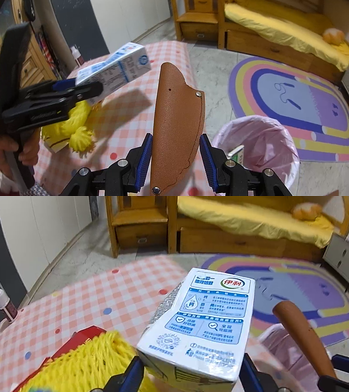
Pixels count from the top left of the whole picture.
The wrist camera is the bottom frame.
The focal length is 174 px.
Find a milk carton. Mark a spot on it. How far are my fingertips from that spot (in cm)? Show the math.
Where the fingertips would meet: at (190, 361), depth ≈ 13.1 cm
Milk carton: at (197, 334), depth ≈ 10.6 cm
Forward = object depth - fingertip depth = 10.6 - 13.1 = -2.5 cm
Right of the fingertips ≈ 0.4 cm
Down from the fingertips ≈ -2.4 cm
Total distance = √(forward² + right² + down²) = √((-2.5)² + 0.4² + (-2.4)²) = 3.5 cm
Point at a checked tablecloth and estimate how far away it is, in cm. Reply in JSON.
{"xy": [72, 306], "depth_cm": 25.6}
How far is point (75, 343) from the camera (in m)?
0.175
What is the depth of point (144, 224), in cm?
112.9
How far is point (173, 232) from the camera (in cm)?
112.7
